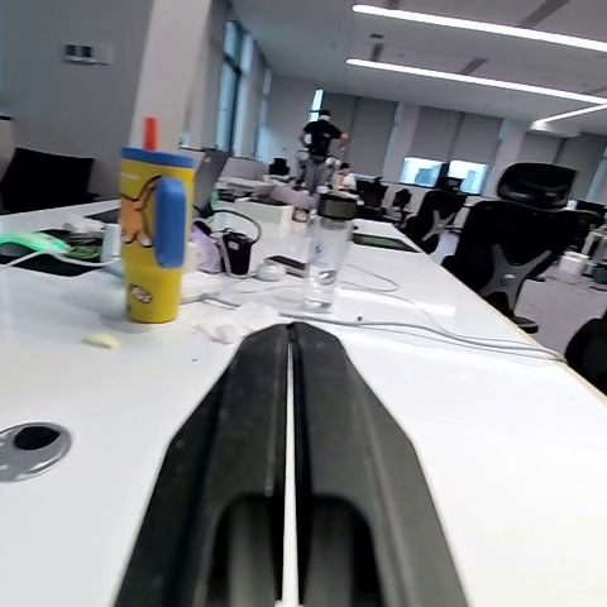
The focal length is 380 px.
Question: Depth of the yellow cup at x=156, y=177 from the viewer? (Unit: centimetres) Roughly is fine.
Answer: 43 centimetres

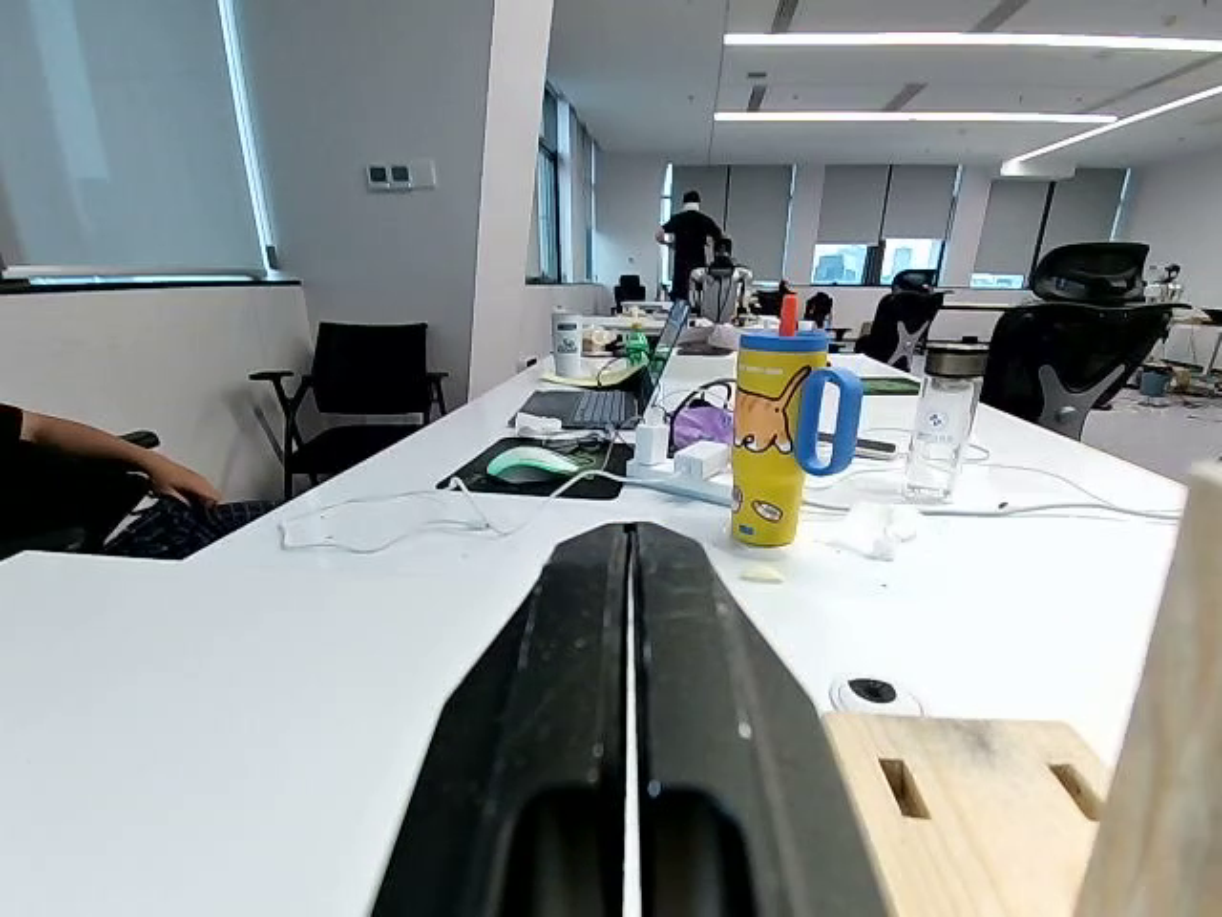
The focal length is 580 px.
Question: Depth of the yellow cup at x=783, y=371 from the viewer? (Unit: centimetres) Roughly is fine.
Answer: 53 centimetres

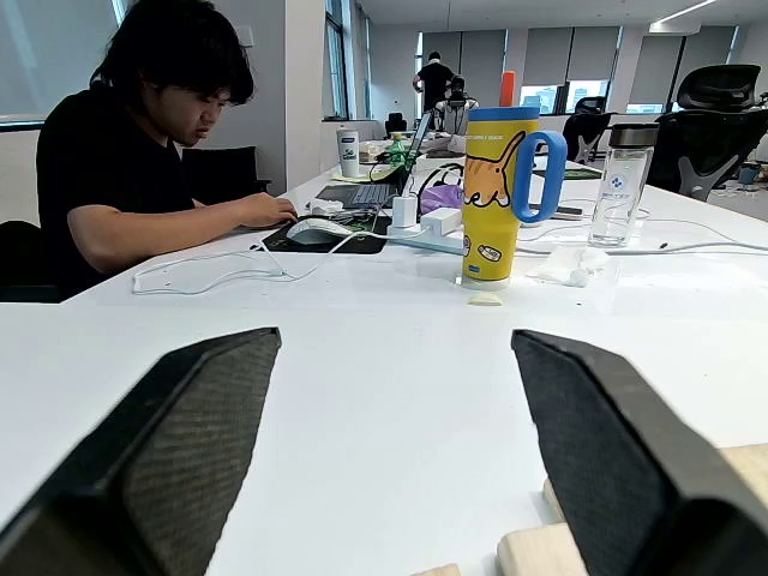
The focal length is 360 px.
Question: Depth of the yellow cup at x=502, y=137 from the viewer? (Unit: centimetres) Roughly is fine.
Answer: 42 centimetres

